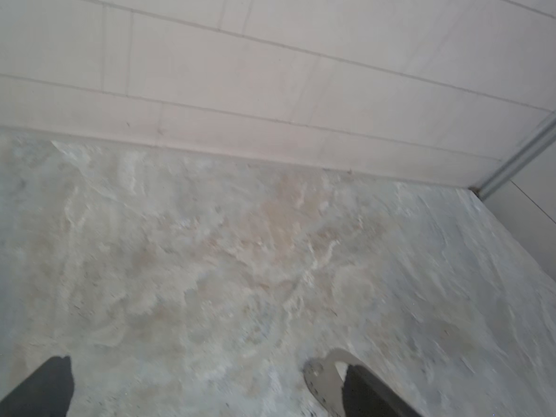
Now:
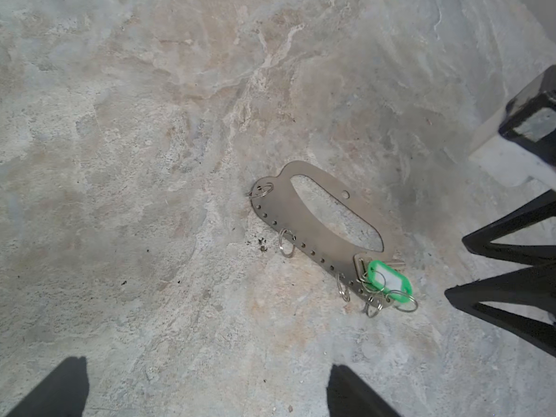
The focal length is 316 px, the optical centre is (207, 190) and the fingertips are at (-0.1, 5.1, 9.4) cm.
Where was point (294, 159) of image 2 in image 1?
[337, 347]
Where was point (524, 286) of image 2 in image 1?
out of view
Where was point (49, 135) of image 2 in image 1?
[167, 299]
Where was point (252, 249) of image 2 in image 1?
out of view
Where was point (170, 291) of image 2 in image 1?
out of view
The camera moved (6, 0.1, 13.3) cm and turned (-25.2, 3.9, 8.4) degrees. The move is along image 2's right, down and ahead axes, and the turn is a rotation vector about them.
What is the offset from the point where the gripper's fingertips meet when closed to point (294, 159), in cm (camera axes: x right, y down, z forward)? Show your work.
Match in image 1: (337, 347)
Lens distortion: small, but non-square pixels can throw off triangulation
Estimated depth ≈ 30.4 cm
Right of the camera ≈ 8.4 cm
Down from the camera ≈ -2.8 cm
From the fingertips = (right, down, depth) - fingertips = (8.4, -2.8, 30.4) - (-0.1, 5.1, 9.4) = (8.5, -7.9, 21.0) cm
Would the fingertips close on that exact spot? no
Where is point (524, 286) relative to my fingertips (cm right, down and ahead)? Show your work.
Match in image 1: out of view, so can't triangulate
Estimated depth ≈ 17.7 cm
Right of the camera ≈ 17.9 cm
Down from the camera ≈ 5.0 cm
From the fingertips = (right, down, depth) - fingertips = (17.9, 5.0, 17.7) - (-0.1, 5.1, 9.4) = (18.0, -0.1, 8.3) cm
Would the fingertips close on that exact spot? no
